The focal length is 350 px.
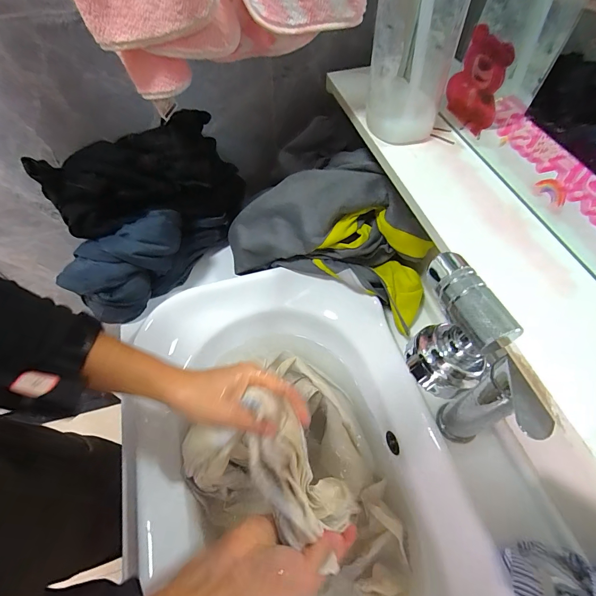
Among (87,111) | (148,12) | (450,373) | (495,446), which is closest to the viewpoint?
(450,373)

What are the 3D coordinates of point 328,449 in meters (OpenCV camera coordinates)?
(0.041, 0.204, 0.468)

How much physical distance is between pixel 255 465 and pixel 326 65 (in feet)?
1.781

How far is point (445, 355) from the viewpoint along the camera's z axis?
224 mm

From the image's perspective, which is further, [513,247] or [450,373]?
[513,247]

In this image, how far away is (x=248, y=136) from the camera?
0.571m

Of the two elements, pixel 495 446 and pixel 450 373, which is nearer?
pixel 450 373

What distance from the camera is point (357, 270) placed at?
50.3 centimetres

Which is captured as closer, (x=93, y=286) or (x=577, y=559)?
(x=577, y=559)

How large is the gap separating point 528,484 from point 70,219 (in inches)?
25.28

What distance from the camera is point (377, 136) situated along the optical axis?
0.388 meters

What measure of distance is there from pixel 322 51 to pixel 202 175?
24.6 cm

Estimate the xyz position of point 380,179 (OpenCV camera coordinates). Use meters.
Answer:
(0.105, -0.151, 0.443)

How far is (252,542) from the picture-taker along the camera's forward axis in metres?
0.306

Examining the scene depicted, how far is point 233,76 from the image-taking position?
19.62 inches

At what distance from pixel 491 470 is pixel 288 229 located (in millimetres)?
393

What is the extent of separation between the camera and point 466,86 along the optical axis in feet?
1.181

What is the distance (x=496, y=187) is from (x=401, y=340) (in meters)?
0.233

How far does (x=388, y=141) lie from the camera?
1.272 ft

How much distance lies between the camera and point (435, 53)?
0.363 m

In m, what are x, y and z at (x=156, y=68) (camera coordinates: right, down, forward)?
(-0.136, -0.221, 0.334)

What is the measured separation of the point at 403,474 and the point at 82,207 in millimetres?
535

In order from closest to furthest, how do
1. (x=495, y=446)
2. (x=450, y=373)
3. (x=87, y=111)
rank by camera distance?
(x=450, y=373), (x=495, y=446), (x=87, y=111)
